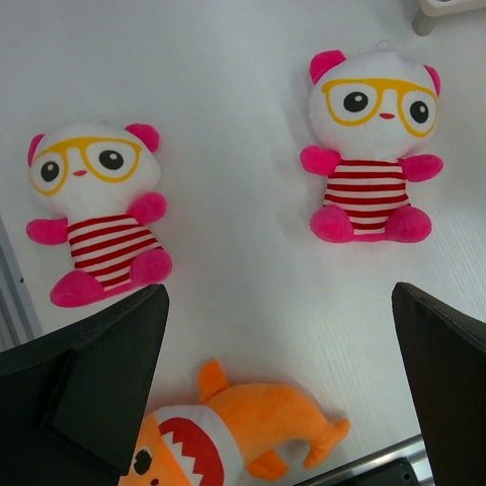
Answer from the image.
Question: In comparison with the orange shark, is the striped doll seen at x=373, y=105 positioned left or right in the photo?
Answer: right

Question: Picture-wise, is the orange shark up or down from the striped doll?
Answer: down

